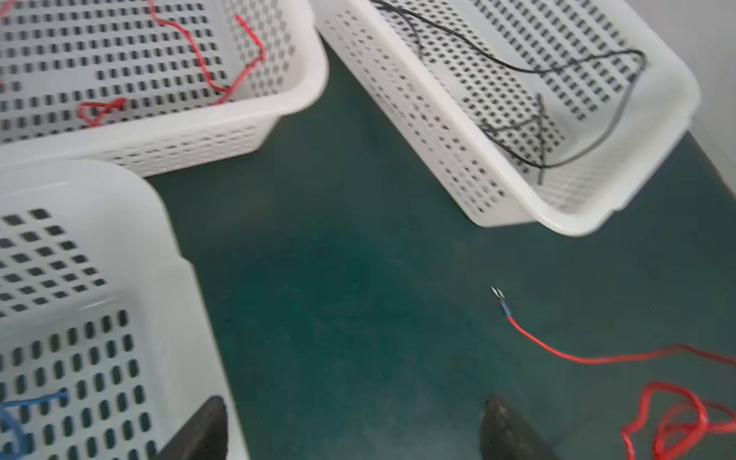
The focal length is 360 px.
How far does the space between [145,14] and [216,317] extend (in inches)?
10.56

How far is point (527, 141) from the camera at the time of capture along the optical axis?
0.399 metres

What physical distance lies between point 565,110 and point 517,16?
0.378 ft

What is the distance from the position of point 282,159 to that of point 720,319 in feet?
1.552

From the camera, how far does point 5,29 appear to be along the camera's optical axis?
0.270m

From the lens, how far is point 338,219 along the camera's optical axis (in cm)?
30.6

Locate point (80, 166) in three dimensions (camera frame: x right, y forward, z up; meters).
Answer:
(-0.137, 0.162, 0.028)

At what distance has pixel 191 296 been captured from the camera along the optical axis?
160mm

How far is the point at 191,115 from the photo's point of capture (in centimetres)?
18.7

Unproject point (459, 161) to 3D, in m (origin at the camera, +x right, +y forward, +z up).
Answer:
(0.074, 0.292, 0.053)

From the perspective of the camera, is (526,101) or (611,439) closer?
(611,439)

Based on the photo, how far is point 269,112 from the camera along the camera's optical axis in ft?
0.666

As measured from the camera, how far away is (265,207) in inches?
11.45

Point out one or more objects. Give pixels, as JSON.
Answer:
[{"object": "black cable", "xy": [528, 71]}]

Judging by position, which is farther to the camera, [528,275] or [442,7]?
[442,7]

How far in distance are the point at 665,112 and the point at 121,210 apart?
1.392ft

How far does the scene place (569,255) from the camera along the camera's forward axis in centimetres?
36.6

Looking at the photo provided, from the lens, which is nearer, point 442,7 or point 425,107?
point 425,107
